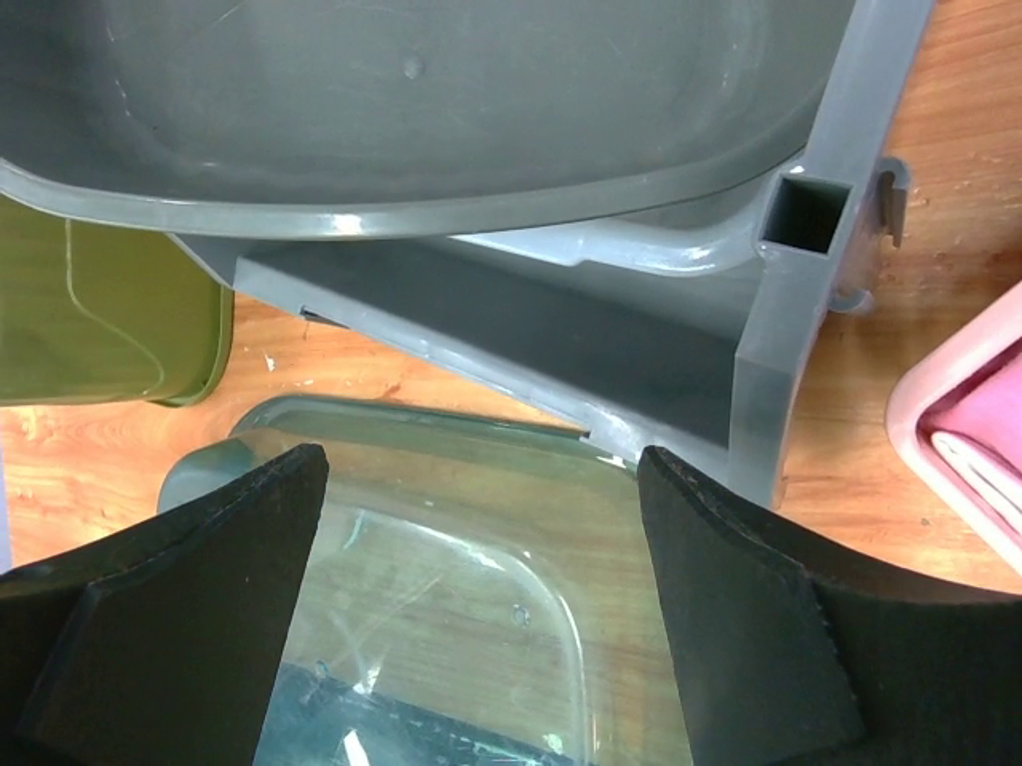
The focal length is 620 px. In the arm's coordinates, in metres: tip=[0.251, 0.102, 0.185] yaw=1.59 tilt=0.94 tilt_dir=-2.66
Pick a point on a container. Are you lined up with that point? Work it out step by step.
Container: at (476, 623)
Going straight down, the gripper lands at: (614, 422)
Error right in the picture: about -0.120 m
Error up in the picture: about -0.139 m
Picture right, in the arm's axes = (cos(yaw), sin(yaw)) = (cos(1.59), sin(1.59)) = (-0.019, 1.000)
Picture up, in the arm's axes = (-sin(yaw), cos(yaw)) = (-1.000, -0.019)
Move = error right * picture right + error up * picture up = -0.120 * (-0.019, 1.000) + (-0.139) * (-1.000, -0.019) = (0.141, -0.117) m
Target = tip + move = (0.251, 0.102) + (0.141, -0.117) = (0.392, -0.015) m
Length of the move = sqrt(0.141^2 + (-0.117)^2) = 0.183 m
Lined up (within 0.02 m)? 0.183 >= 0.02, so no
